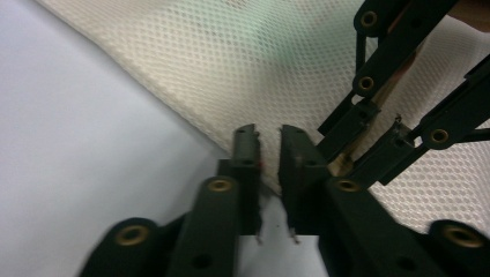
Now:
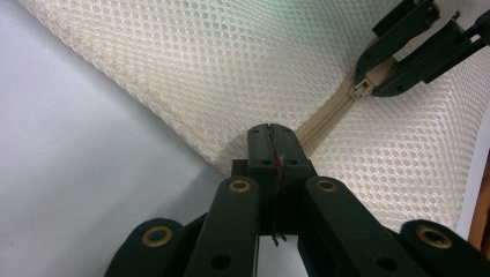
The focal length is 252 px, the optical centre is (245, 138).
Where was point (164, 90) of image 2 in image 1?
[215, 117]
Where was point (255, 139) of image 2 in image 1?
on the gripper
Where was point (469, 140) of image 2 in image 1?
out of view
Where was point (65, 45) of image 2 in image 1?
[134, 83]
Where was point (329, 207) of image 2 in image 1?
on the gripper
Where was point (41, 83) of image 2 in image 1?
[117, 113]
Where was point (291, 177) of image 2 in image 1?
on the gripper
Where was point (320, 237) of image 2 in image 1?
on the gripper
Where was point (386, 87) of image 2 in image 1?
moved
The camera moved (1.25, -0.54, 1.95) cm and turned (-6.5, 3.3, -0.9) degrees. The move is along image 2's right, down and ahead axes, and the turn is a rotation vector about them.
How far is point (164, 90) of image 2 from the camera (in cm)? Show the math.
In image 1: (215, 117)
Lens distortion: small
With the camera's turn undone = (215, 117) rotated by (6.5, -3.3, 0.9) degrees = (200, 87)
Shift in x = 200 - 164 = 36 px
Pixels from centre = 200 - 245 = -45 px
Depth = (focal length * move right - pixels from centre * move ahead) / shift = (252 * 1.25 - (-45) * 1.95) / 36 = (315 - (-87.75)) / 36 = 402.75 / 36 = 11.2 cm
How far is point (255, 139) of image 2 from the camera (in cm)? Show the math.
In image 1: it moves with the camera, so can't triangulate
Estimated depth: about 9.1 cm
